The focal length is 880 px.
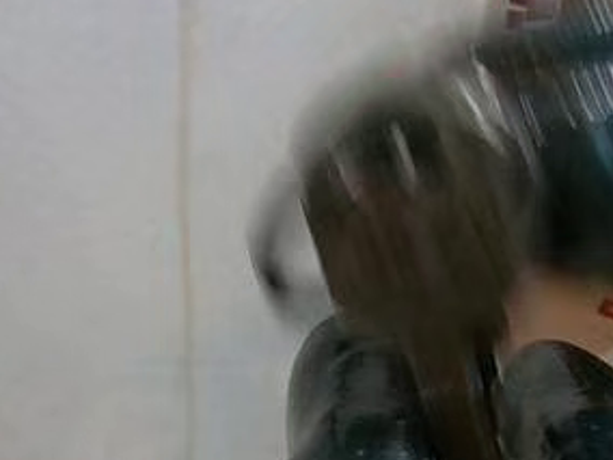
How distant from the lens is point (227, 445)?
0.782 meters

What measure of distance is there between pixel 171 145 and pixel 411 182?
549mm

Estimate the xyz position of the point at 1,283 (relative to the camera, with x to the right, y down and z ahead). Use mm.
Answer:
(-191, 36, 569)

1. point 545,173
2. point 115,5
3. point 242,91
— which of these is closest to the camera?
point 545,173

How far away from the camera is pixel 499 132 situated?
77mm

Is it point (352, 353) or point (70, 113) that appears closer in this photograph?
point (352, 353)

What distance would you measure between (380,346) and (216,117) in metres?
0.559

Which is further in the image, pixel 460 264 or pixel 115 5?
pixel 115 5

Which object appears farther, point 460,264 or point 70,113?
point 70,113

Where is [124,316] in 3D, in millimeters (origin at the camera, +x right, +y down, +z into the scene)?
(-131, 65, 648)

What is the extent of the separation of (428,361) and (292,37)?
1.932ft

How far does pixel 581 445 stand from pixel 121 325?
602 millimetres

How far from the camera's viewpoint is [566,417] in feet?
0.244

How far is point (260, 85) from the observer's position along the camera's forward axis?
648 mm

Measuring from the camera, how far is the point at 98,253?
61.0 centimetres

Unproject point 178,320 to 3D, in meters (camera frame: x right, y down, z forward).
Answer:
(-0.098, 0.072, 0.681)

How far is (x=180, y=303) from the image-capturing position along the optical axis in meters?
0.676

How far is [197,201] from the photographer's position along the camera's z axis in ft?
2.133

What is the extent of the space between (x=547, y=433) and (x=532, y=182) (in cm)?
2.2

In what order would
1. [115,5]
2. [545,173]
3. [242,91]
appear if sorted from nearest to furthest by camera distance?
1. [545,173]
2. [115,5]
3. [242,91]

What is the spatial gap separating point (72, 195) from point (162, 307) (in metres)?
0.125

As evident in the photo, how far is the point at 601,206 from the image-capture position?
0.078m

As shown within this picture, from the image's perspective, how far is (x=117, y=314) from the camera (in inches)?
25.28
